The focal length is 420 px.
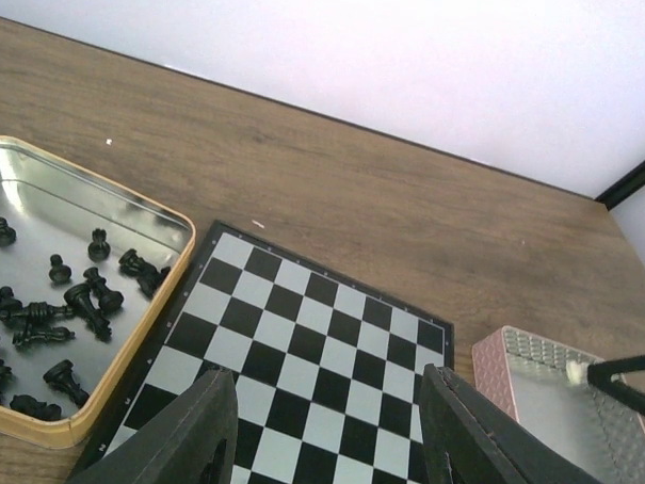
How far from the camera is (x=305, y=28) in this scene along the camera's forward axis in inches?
22.12

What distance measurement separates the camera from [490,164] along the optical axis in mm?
792

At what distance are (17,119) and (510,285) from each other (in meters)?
0.61

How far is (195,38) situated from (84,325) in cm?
41.5

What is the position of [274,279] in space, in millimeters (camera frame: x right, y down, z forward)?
(-46, 36, 404)

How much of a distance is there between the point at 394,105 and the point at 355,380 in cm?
46.2

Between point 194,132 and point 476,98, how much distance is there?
447 mm

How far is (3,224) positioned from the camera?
1.082 ft

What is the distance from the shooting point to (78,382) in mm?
298

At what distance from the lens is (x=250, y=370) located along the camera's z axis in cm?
34.0

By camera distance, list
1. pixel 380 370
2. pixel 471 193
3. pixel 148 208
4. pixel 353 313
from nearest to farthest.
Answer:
1. pixel 148 208
2. pixel 380 370
3. pixel 353 313
4. pixel 471 193

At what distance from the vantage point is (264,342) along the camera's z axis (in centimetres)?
36.0

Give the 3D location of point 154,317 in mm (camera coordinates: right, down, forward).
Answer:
(-131, 58, 325)

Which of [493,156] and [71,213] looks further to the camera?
[493,156]

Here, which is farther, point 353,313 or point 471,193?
point 471,193

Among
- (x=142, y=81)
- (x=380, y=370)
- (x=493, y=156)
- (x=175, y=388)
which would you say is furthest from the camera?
(x=493, y=156)

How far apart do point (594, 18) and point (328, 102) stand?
396 millimetres

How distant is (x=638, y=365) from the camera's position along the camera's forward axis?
0.919 feet

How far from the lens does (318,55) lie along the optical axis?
0.59 meters

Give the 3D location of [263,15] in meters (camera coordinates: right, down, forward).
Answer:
(-0.077, -0.297, 0.544)

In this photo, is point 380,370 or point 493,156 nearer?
point 380,370

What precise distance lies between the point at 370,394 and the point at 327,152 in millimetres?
341

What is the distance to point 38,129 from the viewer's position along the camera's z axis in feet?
1.39
